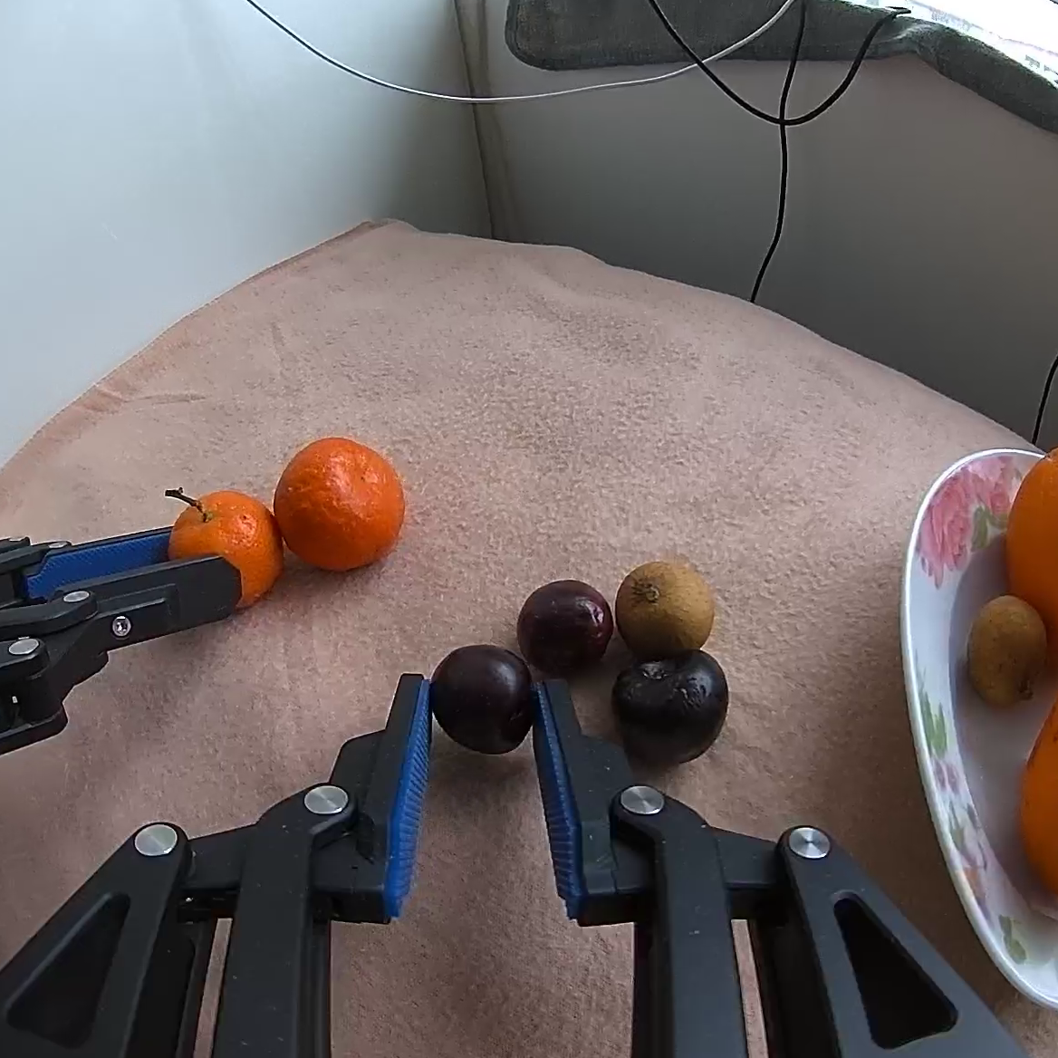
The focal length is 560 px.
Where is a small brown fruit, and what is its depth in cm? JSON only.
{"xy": [665, 600], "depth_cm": 12.6}
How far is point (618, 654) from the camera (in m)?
0.141
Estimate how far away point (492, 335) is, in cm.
24.2
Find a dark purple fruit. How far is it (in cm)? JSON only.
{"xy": [564, 624], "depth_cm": 13.3}
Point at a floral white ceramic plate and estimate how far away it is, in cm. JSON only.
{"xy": [952, 563], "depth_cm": 11.6}
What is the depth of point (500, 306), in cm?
25.8
